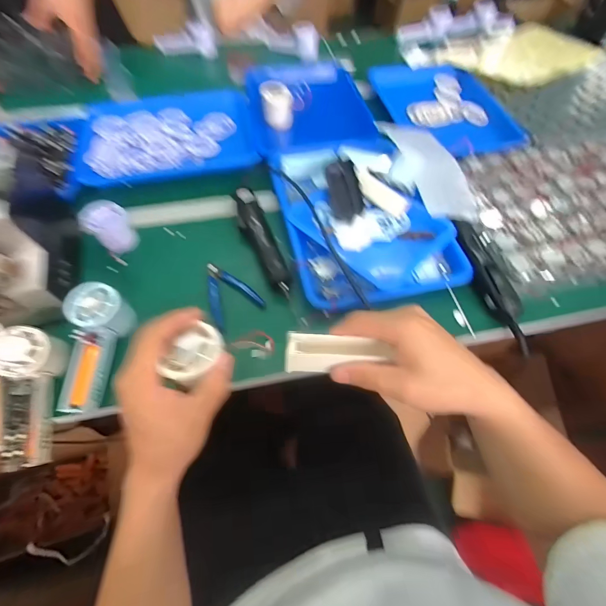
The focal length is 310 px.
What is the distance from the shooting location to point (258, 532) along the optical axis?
0.62 metres

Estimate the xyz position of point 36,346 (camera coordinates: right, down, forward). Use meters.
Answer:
(-0.305, 0.049, 0.352)

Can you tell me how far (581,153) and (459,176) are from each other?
1.021ft

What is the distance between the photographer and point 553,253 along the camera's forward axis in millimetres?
469

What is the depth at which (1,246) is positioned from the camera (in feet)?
1.21

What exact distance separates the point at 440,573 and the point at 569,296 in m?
0.43

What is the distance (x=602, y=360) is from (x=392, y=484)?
68.1cm

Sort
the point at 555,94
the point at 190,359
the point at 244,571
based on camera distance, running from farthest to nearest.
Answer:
the point at 555,94 → the point at 244,571 → the point at 190,359

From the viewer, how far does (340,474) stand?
630 mm

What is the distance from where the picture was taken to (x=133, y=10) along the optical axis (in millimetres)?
1153

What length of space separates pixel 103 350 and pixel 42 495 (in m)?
0.87

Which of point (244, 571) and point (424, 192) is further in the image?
point (244, 571)

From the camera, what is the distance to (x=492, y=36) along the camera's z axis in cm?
79.4

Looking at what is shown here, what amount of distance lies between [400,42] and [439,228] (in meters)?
0.75

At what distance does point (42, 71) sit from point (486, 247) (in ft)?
3.37

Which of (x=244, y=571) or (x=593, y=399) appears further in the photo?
(x=593, y=399)

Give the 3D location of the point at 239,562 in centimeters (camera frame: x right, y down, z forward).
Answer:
(-12.1, 49.8, 59.1)

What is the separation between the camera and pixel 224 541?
0.60 metres

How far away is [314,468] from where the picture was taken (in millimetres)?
653

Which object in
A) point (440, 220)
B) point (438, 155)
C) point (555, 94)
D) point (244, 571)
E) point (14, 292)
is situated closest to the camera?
point (14, 292)

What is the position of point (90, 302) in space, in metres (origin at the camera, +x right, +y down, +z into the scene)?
(-0.264, -0.001, 0.383)

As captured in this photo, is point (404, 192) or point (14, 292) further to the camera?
point (404, 192)

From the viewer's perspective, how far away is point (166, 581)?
0.948 feet
